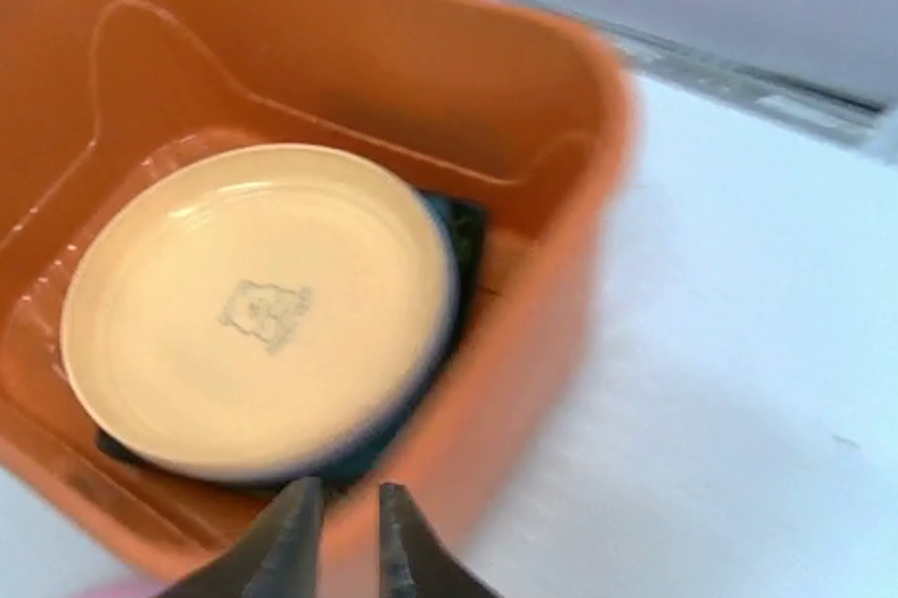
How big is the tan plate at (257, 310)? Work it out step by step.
Real span ≈ 19.7 cm
Edges: (104, 426), (416, 192)
Span in pixels = sqrt((416 - 104)^2 + (426 - 192)^2) = 390 px
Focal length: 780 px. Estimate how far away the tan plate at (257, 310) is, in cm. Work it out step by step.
Depth = focal length * real span / span in pixels = 780 * 19.7 / 390 = 39.4 cm
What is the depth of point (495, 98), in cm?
37.5
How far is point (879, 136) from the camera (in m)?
0.453
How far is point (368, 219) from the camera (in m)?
0.413
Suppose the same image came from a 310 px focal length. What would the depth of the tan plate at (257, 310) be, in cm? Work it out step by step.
Depth = focal length * real span / span in pixels = 310 * 19.7 / 390 = 15.7 cm
